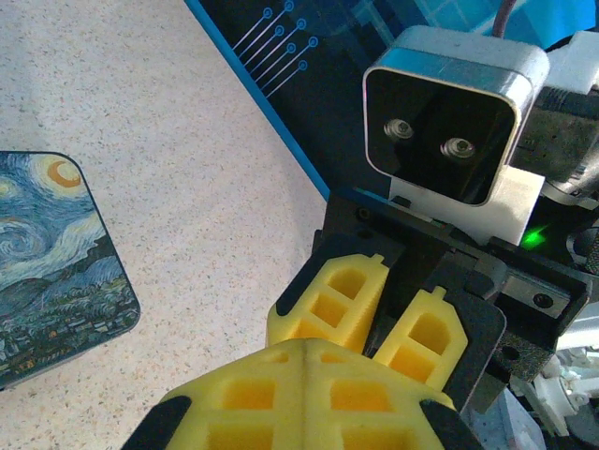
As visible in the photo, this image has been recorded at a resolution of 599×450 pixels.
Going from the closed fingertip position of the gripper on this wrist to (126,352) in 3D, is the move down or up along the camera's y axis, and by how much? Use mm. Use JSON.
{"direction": "down", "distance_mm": 69}

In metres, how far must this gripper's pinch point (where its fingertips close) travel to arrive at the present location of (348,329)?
0.023

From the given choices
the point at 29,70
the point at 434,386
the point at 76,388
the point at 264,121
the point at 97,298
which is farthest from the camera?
the point at 264,121

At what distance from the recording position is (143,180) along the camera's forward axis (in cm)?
38.4

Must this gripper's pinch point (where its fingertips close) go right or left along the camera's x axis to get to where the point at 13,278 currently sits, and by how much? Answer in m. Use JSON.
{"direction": "left", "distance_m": 0.153}

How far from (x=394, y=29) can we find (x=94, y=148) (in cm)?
49.3

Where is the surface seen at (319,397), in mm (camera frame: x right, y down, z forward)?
(3, 30, 62)

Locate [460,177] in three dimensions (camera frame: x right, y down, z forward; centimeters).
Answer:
(4.8, -1.4, 10.9)

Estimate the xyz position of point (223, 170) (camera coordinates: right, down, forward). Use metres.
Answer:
(-0.103, -0.074, 0.495)

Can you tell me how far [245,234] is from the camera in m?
0.469

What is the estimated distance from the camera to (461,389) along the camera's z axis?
9.5 centimetres

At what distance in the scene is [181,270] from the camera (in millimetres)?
368

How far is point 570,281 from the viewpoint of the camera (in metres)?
0.121

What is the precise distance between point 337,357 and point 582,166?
0.276ft

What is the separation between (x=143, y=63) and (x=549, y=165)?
49.8 cm

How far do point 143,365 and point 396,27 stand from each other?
59.8 cm

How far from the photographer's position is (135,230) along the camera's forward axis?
0.348 metres

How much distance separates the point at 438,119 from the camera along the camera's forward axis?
3.85 inches

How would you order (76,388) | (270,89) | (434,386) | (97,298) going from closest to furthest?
1. (434,386)
2. (97,298)
3. (76,388)
4. (270,89)

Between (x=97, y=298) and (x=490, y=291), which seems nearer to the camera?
(x=490, y=291)

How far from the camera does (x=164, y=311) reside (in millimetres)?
333

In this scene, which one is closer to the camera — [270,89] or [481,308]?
[481,308]

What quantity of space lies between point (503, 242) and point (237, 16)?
27.46 inches

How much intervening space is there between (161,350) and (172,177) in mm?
194

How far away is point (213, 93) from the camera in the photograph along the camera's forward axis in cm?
56.4

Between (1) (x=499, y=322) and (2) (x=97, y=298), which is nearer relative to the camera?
(1) (x=499, y=322)

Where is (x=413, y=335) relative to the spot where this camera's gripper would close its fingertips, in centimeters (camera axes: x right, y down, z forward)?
(3.3, -0.1, 1.6)
